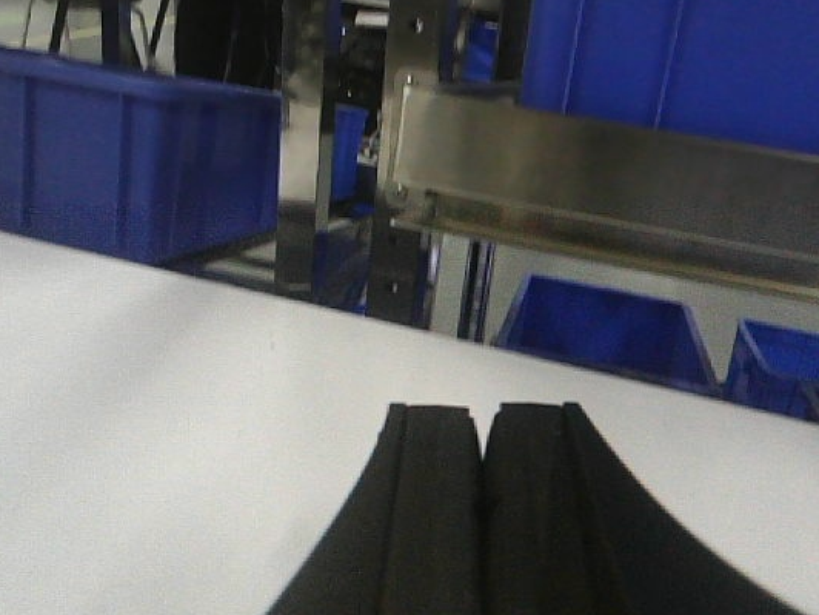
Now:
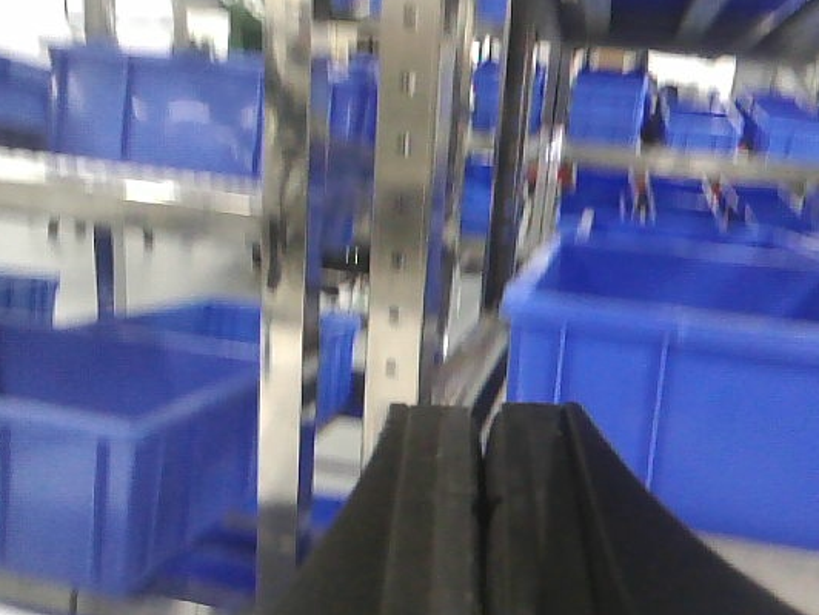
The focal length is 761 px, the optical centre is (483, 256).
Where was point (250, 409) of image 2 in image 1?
[266, 125]
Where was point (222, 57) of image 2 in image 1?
out of view
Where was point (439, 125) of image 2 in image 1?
out of view
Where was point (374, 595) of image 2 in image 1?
on the gripper
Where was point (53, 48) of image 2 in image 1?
out of view
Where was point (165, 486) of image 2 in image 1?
[188, 162]
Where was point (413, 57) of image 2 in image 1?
out of view
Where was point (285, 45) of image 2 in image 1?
out of view
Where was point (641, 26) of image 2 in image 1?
out of view
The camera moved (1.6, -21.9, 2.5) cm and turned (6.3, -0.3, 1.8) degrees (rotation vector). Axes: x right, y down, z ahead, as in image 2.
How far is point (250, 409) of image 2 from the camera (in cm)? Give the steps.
Same point in image 1: (266, 125)
Lens distortion: small
Corrected for the turn = (266, 125) rotated by (-6.3, 0.3, -1.8) degrees = (270, 217)
Parallax in y = 217 - 409 = -192 px
Pixels from centre = 217 - 256 = -39 px
Depth = (focal length · move down - pixels from centre · move ahead) / parallax = (761 · (-21.9) - (-39) · 2.5) / (-192) = (-16665.9 - (-97.5)) / (-192) = -16568.4 / (-192) = 86.3 cm
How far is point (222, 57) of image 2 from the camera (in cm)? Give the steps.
Same point in image 1: out of view, so can't triangulate
Depth ≈ 98.5 cm
